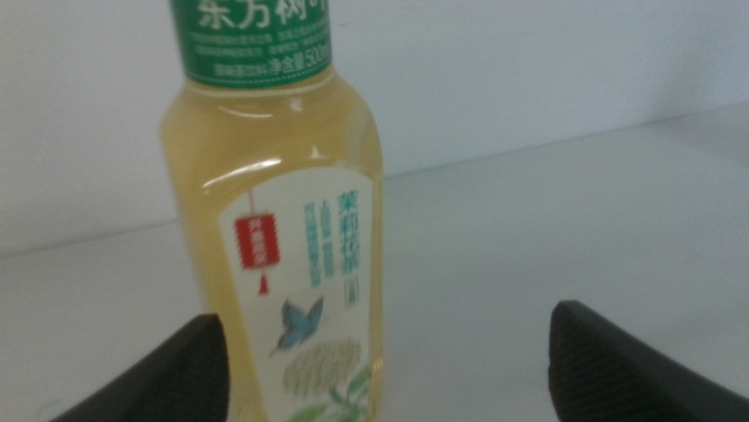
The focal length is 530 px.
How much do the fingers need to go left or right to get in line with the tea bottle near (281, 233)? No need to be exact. Left 34 millimetres
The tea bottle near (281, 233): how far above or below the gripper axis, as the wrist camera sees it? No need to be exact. Up 3 millimetres
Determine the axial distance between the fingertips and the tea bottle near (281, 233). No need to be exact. About 58 millimetres
